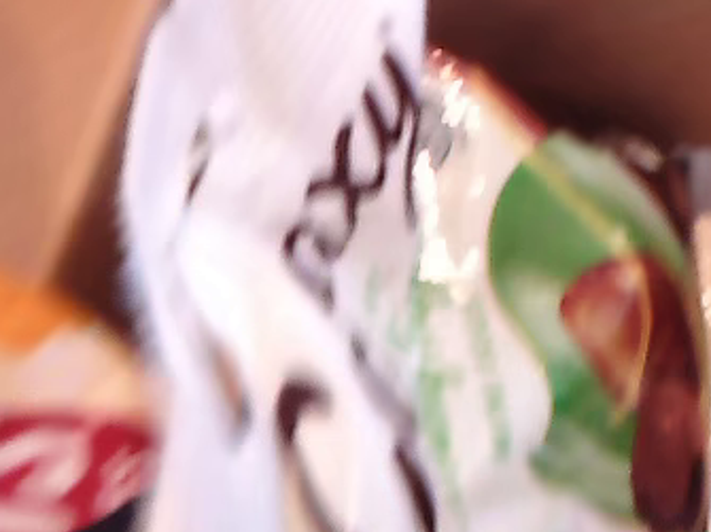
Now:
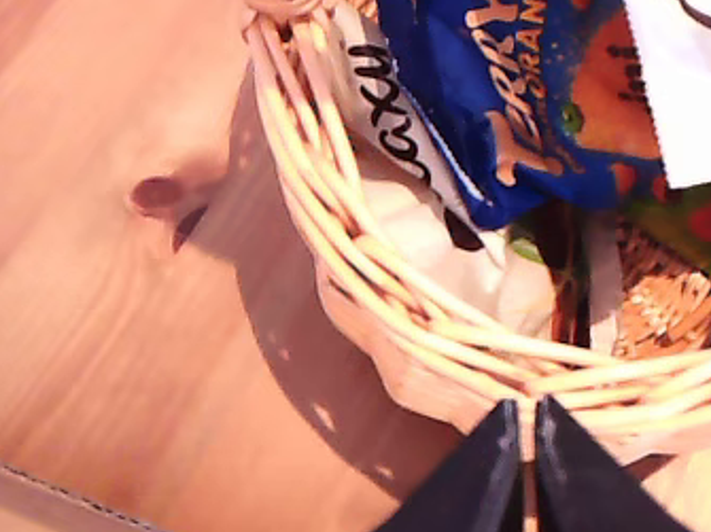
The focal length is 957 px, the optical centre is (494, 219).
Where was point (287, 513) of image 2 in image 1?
hidden
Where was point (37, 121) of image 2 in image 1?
out of view
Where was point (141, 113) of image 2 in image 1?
out of view
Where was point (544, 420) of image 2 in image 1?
on the gripper
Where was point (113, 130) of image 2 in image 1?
out of view
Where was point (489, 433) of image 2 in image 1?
on the gripper
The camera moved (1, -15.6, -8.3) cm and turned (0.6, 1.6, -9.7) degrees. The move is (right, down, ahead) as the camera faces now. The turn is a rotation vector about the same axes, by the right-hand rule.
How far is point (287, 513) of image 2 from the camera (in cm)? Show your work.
Same point in image 1: hidden, so can't triangulate
Depth ≈ 31.3 cm
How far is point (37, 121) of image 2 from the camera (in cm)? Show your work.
Same point in image 1: out of view, so can't triangulate
Depth ≈ 35.1 cm
